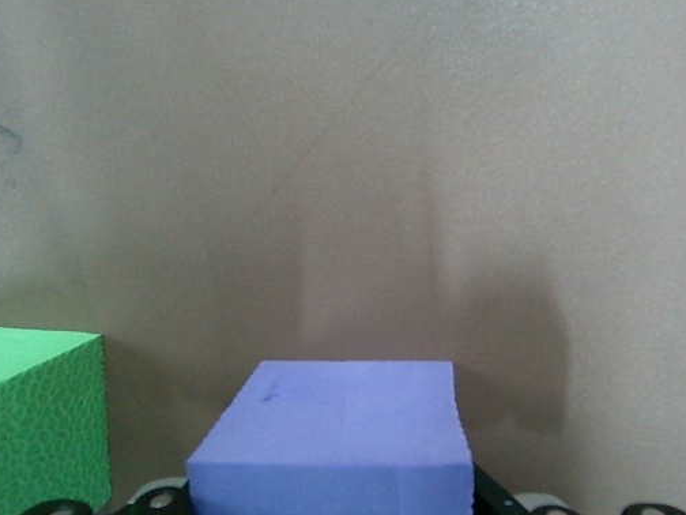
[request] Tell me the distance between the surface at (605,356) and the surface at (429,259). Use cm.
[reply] 6
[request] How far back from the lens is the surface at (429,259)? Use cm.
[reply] 15
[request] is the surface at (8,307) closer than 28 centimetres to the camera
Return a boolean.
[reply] True
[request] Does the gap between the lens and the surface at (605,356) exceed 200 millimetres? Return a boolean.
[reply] False
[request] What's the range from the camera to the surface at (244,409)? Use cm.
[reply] 13
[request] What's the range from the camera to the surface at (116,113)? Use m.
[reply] 0.16
